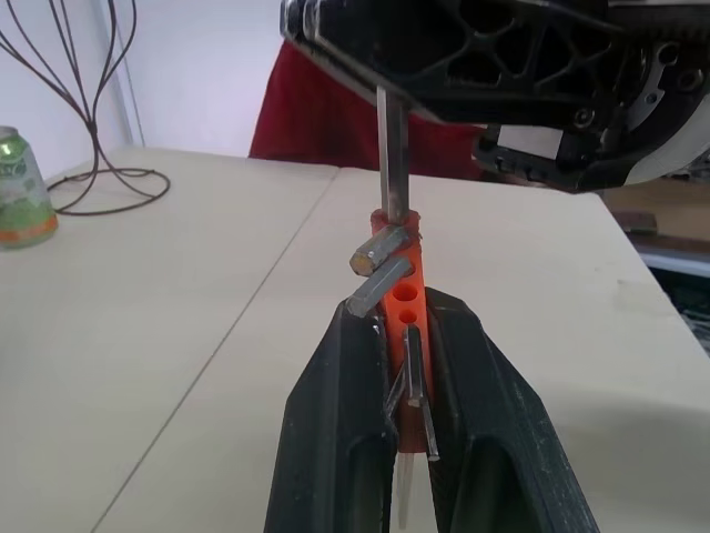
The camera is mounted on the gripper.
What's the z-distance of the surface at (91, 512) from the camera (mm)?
230
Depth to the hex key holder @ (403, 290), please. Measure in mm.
85
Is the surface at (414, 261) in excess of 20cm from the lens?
No.
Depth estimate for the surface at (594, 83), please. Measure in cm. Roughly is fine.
9
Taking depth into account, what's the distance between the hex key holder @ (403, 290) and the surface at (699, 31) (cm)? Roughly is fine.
8
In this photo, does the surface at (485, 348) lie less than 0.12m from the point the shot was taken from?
Yes.
